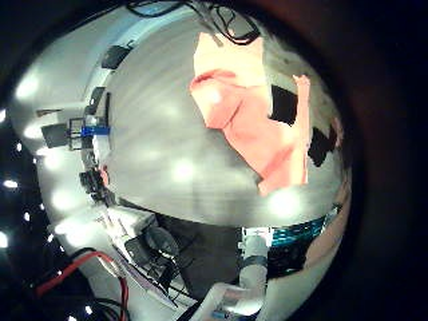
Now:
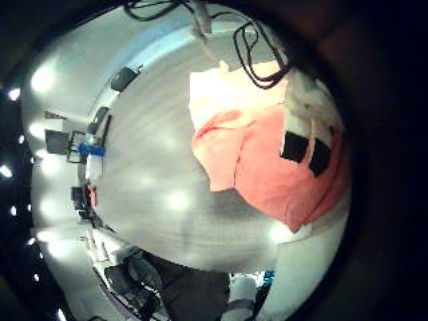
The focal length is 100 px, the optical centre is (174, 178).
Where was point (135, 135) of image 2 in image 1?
[140, 108]
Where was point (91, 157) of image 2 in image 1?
[97, 137]
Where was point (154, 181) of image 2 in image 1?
[165, 148]
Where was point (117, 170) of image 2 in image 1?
[125, 144]
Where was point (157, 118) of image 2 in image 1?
[161, 88]
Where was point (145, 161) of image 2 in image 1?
[154, 130]
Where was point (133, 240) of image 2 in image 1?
[149, 205]
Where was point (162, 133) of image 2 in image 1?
[168, 101]
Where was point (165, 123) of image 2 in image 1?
[170, 92]
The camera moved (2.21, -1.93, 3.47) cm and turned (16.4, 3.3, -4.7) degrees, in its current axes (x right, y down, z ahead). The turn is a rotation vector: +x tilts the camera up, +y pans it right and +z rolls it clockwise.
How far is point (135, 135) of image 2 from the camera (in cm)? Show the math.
Same point in image 1: (140, 108)
Lens distortion: too large to triangulate
Estimated depth ≈ 44.2 cm
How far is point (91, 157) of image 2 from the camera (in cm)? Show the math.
Same point in image 1: (97, 137)
Lens distortion: too large to triangulate
Estimated depth ≈ 63.0 cm
